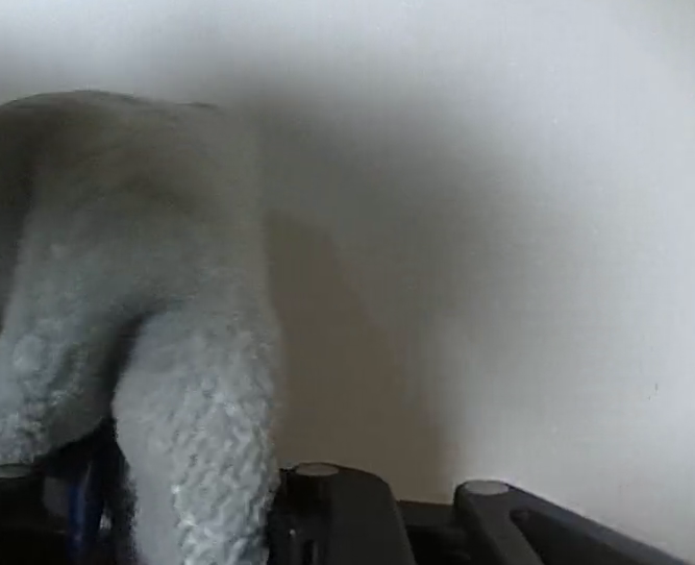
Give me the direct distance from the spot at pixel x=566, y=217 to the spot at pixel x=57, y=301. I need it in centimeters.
Approximately 17.7 centimetres
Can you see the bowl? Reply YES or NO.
NO
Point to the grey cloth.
x=120, y=252
